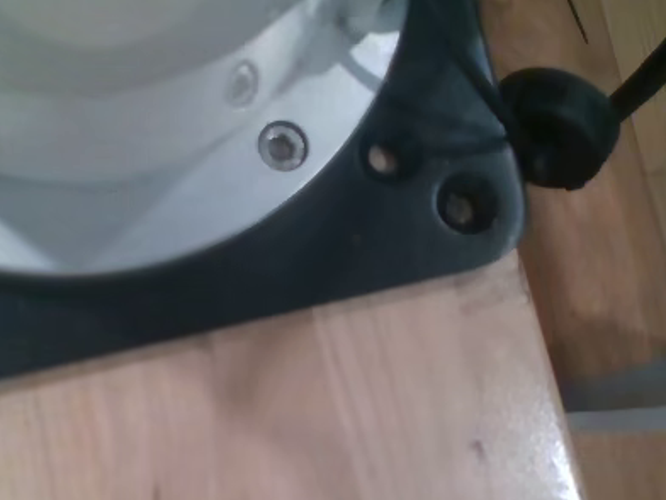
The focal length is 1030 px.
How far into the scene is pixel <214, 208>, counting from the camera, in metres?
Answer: 0.162 metres
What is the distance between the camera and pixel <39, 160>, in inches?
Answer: 4.7 inches
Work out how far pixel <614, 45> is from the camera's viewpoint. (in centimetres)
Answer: 110.5 centimetres
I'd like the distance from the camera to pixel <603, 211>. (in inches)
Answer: 41.1 inches
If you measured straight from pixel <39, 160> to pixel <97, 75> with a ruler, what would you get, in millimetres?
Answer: 26 millimetres
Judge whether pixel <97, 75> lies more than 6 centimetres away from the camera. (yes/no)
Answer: yes
